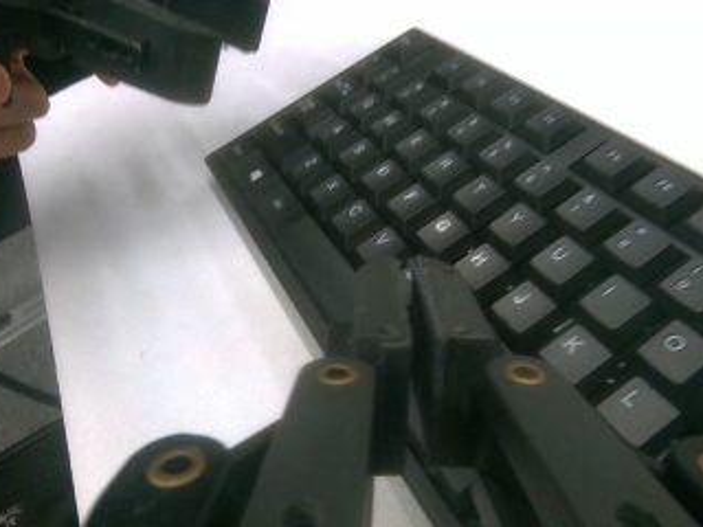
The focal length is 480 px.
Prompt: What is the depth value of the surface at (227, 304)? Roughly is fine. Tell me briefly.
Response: 193 millimeters.

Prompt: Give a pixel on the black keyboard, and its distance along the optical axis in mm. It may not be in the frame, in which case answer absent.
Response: (556, 220), 151 millimeters

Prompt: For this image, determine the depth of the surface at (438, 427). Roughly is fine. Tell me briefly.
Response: Somewhere near 75 millimeters.

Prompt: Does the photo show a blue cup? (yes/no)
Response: no

